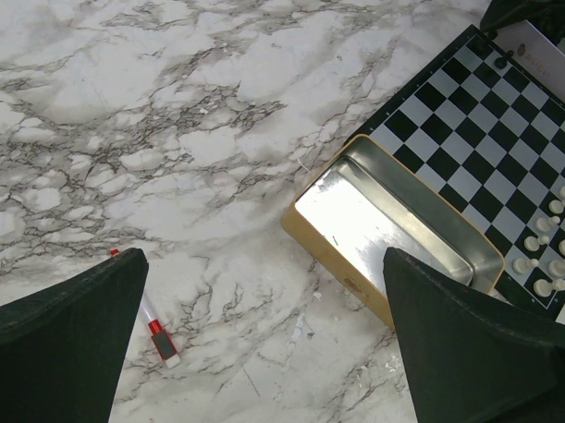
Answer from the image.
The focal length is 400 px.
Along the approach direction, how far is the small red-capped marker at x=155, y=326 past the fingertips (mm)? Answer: Around 57mm.
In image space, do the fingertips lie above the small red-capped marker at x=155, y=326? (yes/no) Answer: Yes.
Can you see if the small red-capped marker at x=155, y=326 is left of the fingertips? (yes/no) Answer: Yes.
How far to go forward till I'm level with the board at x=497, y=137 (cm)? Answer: Around 28.6cm.
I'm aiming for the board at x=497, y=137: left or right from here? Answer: Right.
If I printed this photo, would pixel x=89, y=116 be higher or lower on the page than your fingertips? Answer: Higher.
